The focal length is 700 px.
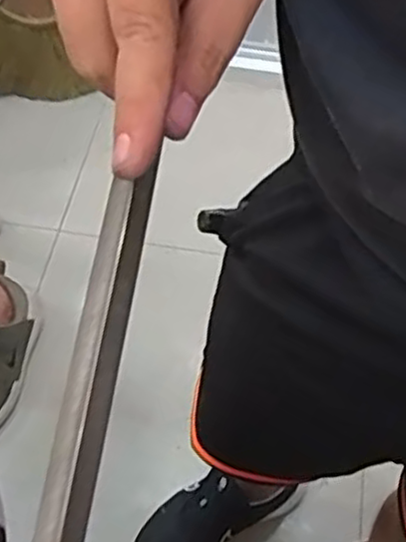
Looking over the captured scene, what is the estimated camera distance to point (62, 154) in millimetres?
1499

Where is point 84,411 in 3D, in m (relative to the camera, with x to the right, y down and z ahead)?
(-0.030, 0.036, 0.178)

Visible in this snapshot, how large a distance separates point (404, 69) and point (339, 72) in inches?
1.10

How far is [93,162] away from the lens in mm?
1511

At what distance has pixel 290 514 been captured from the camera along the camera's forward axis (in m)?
1.045

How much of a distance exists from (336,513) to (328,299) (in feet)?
2.378

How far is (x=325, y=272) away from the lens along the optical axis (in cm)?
38.6

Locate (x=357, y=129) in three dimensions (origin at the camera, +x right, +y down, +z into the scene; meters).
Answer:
(0.050, -0.045, 0.230)

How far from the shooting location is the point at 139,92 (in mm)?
224

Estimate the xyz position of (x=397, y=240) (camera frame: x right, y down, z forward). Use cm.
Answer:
(7.2, -1.1, 25.7)

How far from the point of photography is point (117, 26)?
22.9cm

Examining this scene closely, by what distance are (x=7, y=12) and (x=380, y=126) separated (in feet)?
4.604

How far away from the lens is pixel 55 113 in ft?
5.152

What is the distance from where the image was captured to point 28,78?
5.063ft

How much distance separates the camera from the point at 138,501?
1039 mm

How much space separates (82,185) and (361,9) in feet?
4.258
